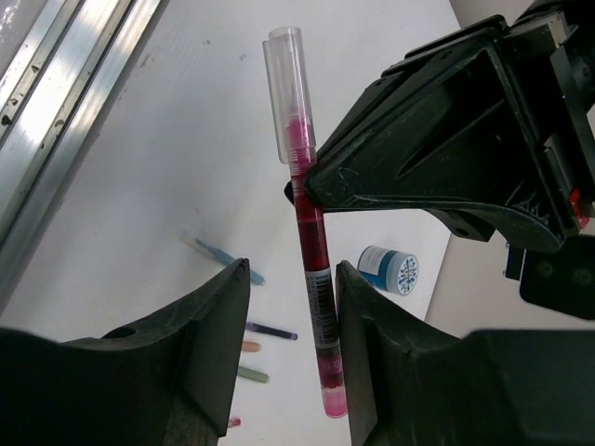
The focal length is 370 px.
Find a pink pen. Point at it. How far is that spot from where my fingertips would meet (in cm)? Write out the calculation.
Where the fingertips would meet: at (291, 267), depth ≈ 14.9 cm
Pink pen: at (310, 241), depth ≈ 12.8 cm
Ahead = object depth − fingertip depth = 12.8 − 14.9 = -2.1 cm
Right of the fingertips ≈ 0.8 cm
Down from the fingertips ≈ -1.2 cm
Straight-line distance = √(ahead² + right² + down²) = √((-2.1)² + 0.8² + (-1.2)²) = 2.5 cm
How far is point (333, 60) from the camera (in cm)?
46.7
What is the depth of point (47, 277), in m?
0.276
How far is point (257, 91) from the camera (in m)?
0.390
